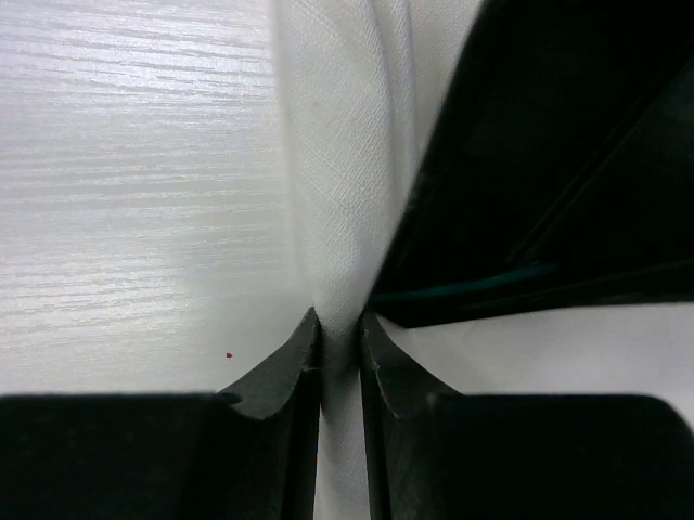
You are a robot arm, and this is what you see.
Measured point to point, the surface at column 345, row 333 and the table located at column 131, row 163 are 89 millimeters apart.
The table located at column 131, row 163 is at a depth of 133 millimeters.
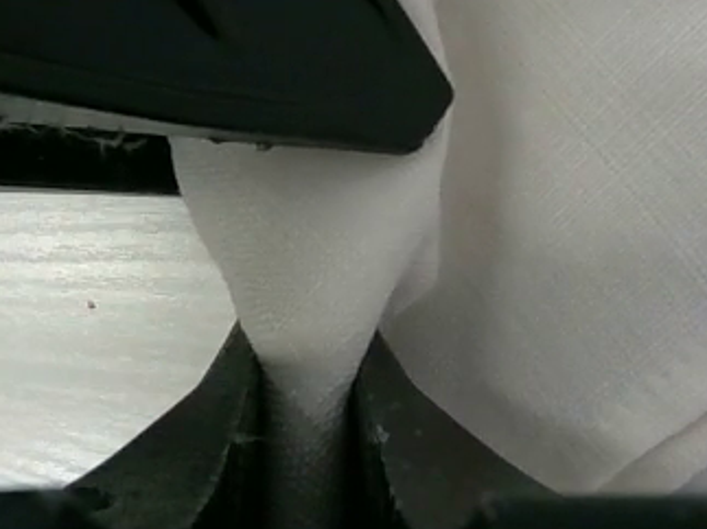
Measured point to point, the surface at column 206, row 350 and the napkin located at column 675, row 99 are 101 millimeters apart.
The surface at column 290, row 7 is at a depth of 96 millimeters.
